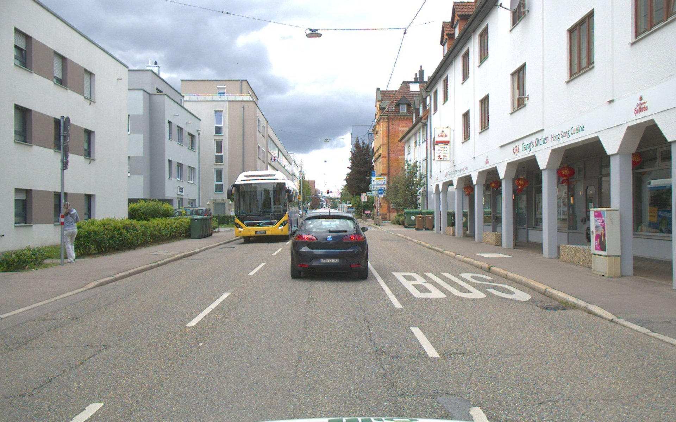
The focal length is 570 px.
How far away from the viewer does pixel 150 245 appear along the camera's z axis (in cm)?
2323

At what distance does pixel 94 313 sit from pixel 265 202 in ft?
75.0

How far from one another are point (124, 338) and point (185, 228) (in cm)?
2242

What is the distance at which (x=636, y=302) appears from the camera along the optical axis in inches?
363

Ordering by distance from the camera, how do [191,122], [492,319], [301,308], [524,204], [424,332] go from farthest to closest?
[191,122]
[524,204]
[301,308]
[492,319]
[424,332]

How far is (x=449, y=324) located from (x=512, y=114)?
44.9 feet

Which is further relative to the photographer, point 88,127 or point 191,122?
point 191,122

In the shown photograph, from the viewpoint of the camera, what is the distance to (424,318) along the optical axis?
8.17 m

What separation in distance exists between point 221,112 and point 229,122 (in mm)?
1343

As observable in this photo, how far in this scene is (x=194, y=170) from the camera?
1995 inches

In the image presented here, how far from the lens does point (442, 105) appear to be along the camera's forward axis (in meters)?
33.3

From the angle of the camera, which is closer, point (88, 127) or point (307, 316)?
point (307, 316)

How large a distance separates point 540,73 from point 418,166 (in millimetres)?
30722

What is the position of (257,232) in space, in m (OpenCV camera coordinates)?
(-4.10, 1.14, 27.07)

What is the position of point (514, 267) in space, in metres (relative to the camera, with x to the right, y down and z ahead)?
(4.29, 1.43, 14.28)

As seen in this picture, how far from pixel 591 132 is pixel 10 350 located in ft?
41.4

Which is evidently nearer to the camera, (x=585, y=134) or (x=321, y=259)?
(x=321, y=259)

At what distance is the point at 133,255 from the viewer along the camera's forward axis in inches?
727

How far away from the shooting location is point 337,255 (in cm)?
1182

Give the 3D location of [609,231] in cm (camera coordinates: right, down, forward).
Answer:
(572, 48, 1221)

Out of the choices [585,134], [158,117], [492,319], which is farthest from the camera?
[158,117]

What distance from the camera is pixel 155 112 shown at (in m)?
41.1

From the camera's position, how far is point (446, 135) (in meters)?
29.7
